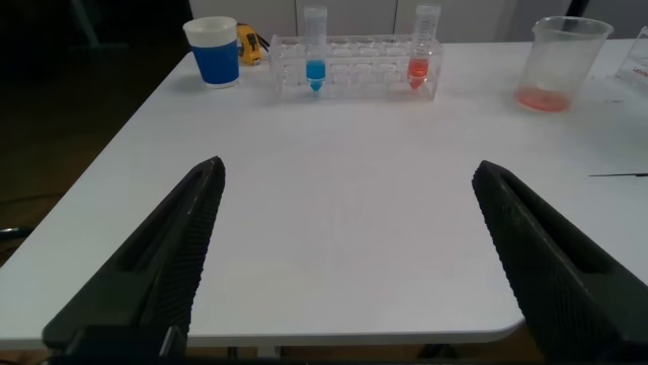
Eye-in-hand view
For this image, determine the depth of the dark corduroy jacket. There isn't a dark corduroy jacket in this view.
How long would a straight line from the blue tube near <316, 63> to the spot at <370, 273> be? about 12.2 inches
